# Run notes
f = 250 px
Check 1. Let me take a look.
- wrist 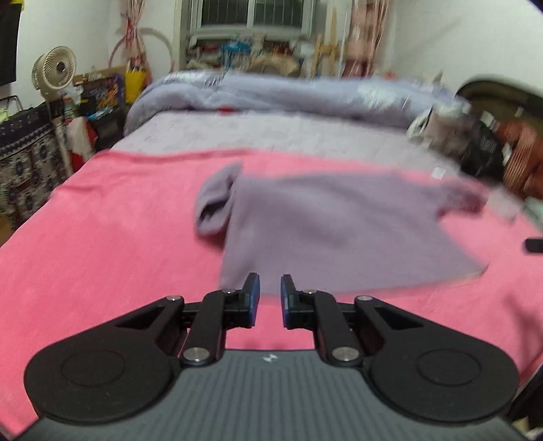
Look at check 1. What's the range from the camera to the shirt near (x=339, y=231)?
Roughly 31.2 cm

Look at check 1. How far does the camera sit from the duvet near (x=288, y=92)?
Roughly 100.4 cm

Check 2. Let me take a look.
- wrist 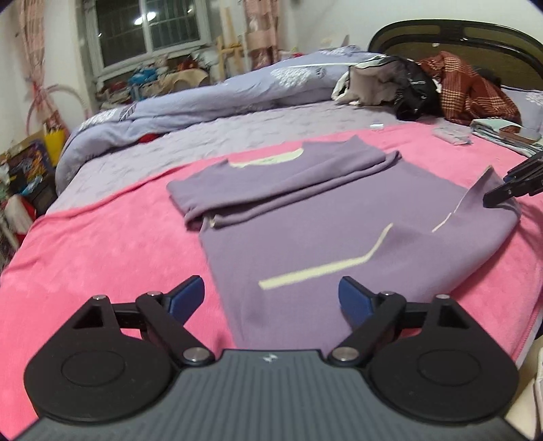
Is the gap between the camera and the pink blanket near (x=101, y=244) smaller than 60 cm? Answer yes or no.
Yes

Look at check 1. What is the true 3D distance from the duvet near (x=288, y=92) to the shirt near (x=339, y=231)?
Roughly 89.9 cm

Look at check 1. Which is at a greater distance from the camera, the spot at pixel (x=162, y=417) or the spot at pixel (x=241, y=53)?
The spot at pixel (x=241, y=53)

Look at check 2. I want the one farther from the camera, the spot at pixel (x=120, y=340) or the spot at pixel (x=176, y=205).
The spot at pixel (x=176, y=205)

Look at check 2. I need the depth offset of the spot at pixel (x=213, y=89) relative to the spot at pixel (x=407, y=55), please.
Roughly -26.0 cm

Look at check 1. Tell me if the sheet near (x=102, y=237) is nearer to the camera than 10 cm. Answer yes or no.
No

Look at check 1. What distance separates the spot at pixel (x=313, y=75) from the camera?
Roughly 217.9 cm

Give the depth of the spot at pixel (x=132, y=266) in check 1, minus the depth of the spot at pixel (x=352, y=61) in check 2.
-88.0 cm

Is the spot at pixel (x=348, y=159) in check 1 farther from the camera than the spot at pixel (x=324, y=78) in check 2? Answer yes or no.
No

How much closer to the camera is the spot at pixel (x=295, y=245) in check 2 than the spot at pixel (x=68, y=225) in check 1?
4.1 cm

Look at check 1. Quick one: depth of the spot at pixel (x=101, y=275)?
Roughly 23.3 cm

